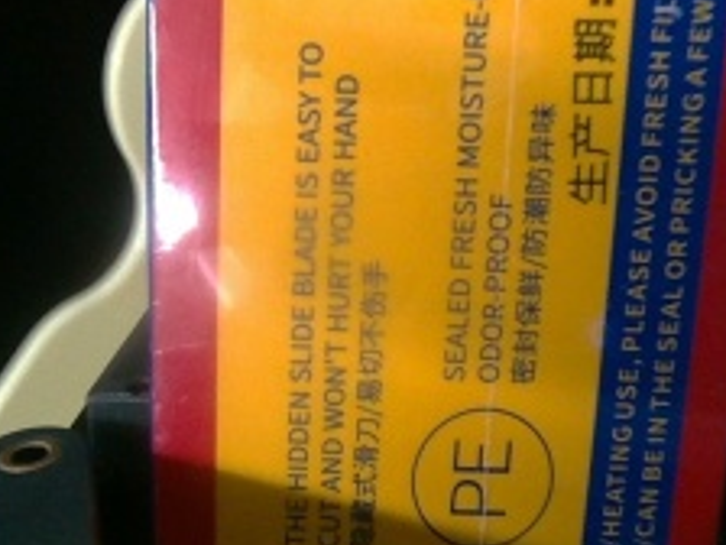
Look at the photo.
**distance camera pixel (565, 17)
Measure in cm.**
6.4 cm.

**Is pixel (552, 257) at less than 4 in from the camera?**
Yes.

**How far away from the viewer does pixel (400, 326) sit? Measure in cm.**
6.7 cm.

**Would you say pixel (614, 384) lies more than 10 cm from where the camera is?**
No.

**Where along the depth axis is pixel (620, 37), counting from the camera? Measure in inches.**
2.5 in.

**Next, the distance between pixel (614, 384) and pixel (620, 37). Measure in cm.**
3.2 cm.

